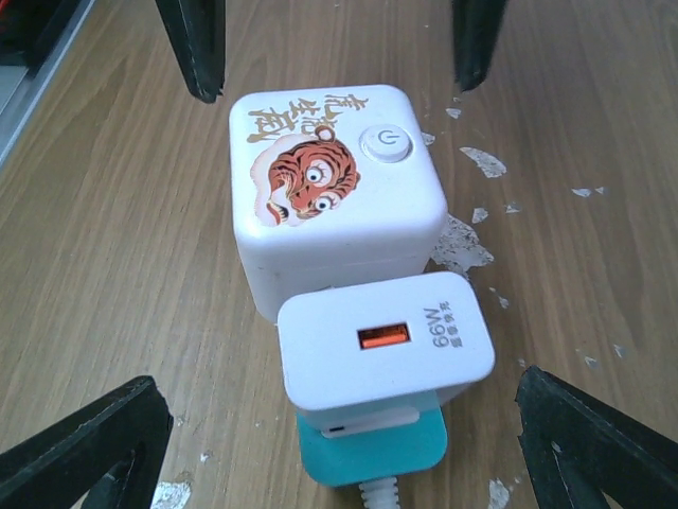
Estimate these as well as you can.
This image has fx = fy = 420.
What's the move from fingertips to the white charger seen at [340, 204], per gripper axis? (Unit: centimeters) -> 0.1 to the left / 3.7 up / 2.9 forward
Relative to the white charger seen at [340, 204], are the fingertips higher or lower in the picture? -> lower
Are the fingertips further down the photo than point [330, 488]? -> no
